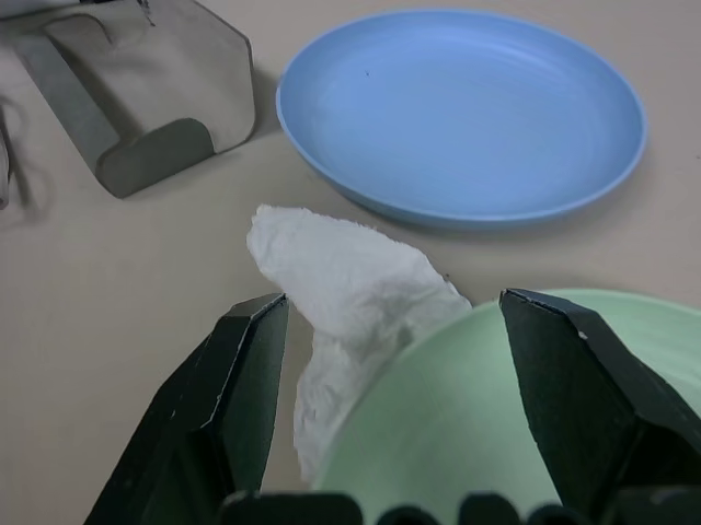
Can you measure pixel (152, 256) to the crumpled white tissue near (351, 284), in cm? Roughly is fine. Number only.

10

Who's closer to the camera, the crumpled white tissue near (351, 284) or the blue plate near (460, 111)?

crumpled white tissue

How far off is pixel (380, 77) from whoever took this picture, in cm? Roughly is fine. Number only.

27

Please tell me the depth of pixel (152, 256) as seen from the camera. Measure in cm. Roughly is fine. Number only.

19

distance from camera to pixel (633, 270), in cm? Roughly is fine. Number only.

18

How far does pixel (619, 94) lie from the point of view of this shot, in cm? Roughly is fine. Number only.

24

